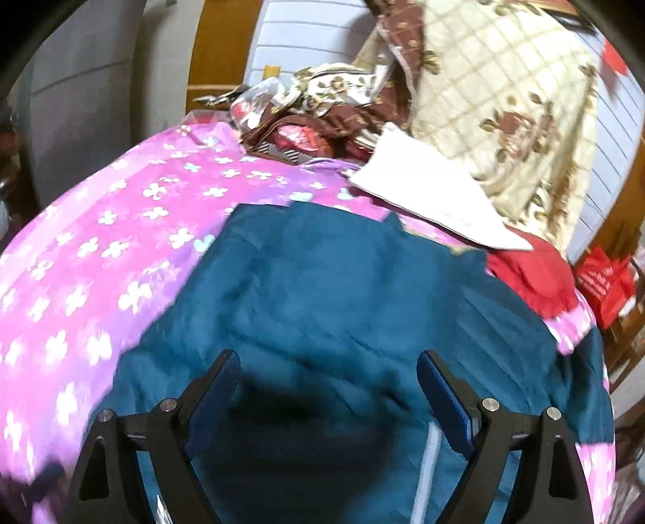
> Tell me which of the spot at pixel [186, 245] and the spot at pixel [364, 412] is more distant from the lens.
The spot at pixel [186, 245] lies farther out.
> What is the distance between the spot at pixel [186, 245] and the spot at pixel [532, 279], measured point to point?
I'd say 0.618 metres.
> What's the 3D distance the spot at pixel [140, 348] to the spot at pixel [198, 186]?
About 0.334 metres apart.
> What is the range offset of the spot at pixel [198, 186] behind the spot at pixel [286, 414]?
Something like 0.223 metres.
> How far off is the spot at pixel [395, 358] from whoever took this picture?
0.143 metres or so.
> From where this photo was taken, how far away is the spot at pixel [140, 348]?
0.147 metres, roughly.
